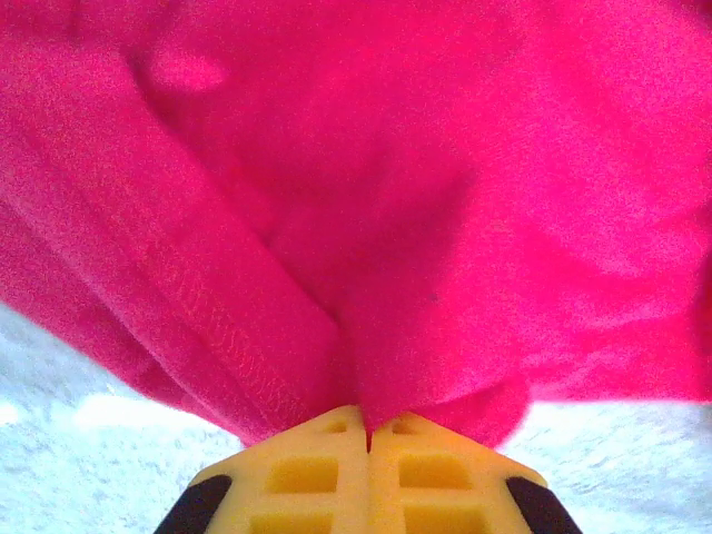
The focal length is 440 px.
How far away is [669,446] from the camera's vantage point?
0.642 feet

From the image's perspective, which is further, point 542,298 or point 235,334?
point 542,298

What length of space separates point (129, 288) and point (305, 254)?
0.04m

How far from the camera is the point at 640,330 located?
0.16 metres

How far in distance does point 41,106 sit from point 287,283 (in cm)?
6.8

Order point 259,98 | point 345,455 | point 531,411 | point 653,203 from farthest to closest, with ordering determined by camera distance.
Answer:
point 531,411 → point 653,203 → point 259,98 → point 345,455

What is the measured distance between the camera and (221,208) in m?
0.11

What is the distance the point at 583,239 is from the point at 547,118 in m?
0.04

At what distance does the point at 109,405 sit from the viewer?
0.12 metres

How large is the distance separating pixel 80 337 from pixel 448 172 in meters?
0.11

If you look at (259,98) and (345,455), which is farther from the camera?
(259,98)

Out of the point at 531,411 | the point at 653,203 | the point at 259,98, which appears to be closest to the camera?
the point at 259,98

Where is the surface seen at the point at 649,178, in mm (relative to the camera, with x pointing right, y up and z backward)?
(93, 29, -140)

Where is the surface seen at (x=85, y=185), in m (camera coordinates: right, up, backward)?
(-0.062, 0.019, -0.098)

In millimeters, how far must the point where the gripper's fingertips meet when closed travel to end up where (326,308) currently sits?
43

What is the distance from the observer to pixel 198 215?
0.11 meters

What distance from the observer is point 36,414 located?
0.371ft

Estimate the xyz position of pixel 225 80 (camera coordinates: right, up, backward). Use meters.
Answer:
(-0.033, 0.045, -0.105)

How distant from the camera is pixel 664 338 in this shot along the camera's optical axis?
0.17 metres

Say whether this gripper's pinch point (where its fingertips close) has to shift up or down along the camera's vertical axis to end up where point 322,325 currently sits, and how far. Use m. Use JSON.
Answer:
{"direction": "up", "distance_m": 0.019}

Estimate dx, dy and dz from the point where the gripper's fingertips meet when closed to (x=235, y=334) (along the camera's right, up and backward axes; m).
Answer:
(-0.034, 0.018, -0.019)

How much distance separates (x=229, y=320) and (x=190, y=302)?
1.1 centimetres

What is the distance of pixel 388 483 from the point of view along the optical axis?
0.201 ft

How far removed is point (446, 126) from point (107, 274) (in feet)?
0.31

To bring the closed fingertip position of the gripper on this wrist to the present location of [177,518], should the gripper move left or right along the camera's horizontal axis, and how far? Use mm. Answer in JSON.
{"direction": "left", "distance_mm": 24}

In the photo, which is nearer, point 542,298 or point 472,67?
point 472,67

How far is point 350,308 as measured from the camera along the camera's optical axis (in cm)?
12.2
